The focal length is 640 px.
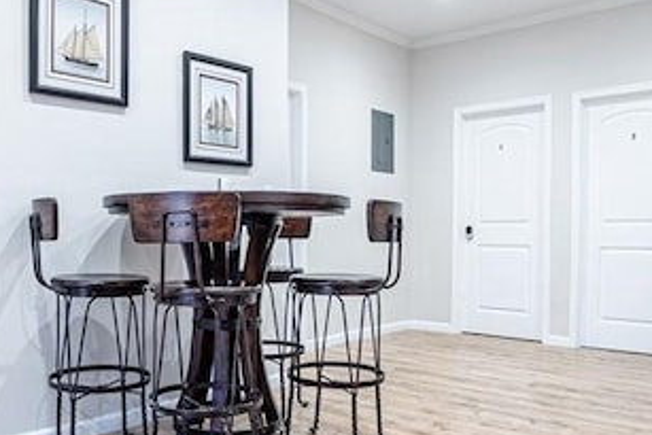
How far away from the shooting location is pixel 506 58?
5.89m

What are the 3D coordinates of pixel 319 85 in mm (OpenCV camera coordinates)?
(-75, -1035, 5200)

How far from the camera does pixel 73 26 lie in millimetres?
2734

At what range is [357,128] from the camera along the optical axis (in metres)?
5.62

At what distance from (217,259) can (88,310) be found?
62 centimetres

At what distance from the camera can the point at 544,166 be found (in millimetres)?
5697

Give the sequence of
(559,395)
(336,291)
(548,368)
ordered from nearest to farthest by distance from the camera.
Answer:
1. (336,291)
2. (559,395)
3. (548,368)

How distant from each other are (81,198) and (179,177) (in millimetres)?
591

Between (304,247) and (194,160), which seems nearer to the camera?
(194,160)

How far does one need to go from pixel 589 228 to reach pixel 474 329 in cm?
133

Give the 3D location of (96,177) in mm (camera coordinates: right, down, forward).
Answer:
(-1046, -180, 2832)

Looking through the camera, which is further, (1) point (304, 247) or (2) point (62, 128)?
(1) point (304, 247)

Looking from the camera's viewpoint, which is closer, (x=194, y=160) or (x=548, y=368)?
(x=194, y=160)

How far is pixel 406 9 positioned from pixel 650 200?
2430 millimetres

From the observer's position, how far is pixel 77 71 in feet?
9.03

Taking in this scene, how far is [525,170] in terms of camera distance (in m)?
5.82

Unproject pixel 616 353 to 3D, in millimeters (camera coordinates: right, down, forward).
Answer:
(2247, 1079, 5224)

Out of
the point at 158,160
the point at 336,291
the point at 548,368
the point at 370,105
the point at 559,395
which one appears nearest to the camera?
the point at 336,291

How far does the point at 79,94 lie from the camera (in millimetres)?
2745

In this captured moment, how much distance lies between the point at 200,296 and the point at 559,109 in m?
4.33

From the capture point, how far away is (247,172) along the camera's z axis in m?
3.66

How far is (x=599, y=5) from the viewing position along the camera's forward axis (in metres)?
5.43

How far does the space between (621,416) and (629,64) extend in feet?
10.1
